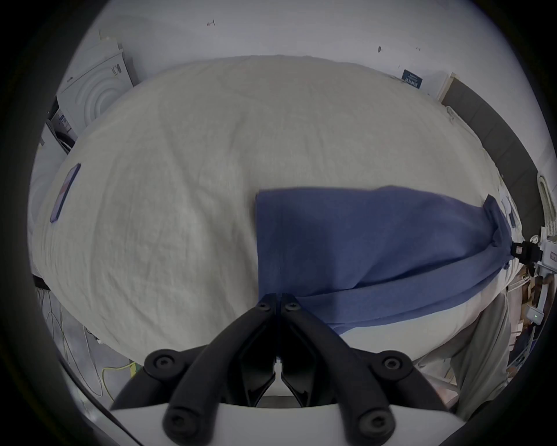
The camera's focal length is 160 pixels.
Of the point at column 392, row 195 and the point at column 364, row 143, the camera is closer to the point at column 392, row 195.
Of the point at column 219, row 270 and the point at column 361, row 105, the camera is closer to the point at column 219, row 270.
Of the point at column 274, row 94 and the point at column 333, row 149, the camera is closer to the point at column 333, row 149.
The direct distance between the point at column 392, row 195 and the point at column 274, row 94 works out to 271 millimetres.
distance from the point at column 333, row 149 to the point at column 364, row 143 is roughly 61 millimetres
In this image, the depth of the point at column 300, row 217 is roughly 140 millimetres.
